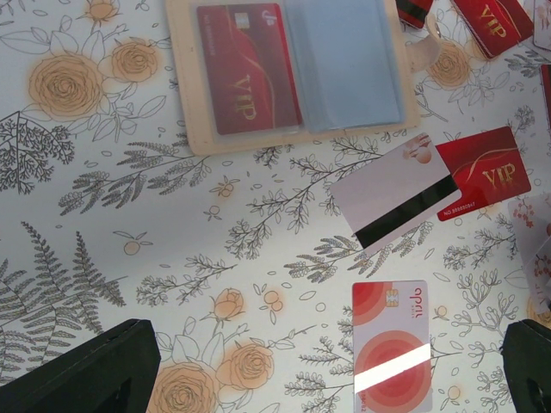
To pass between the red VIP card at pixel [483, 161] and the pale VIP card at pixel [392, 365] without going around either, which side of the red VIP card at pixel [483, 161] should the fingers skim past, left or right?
left
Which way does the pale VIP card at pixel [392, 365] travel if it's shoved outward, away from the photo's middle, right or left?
right
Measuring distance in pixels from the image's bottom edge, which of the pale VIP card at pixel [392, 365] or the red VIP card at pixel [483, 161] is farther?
the red VIP card
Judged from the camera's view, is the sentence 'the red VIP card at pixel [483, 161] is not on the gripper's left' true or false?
true
